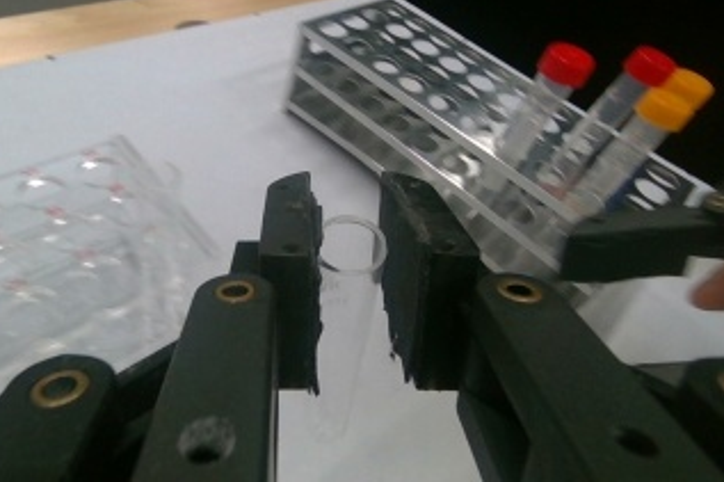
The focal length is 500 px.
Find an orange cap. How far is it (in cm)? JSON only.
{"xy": [663, 108], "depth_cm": 23.3}
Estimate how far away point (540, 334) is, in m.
0.062
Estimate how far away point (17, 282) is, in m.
0.166
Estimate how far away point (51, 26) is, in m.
0.433
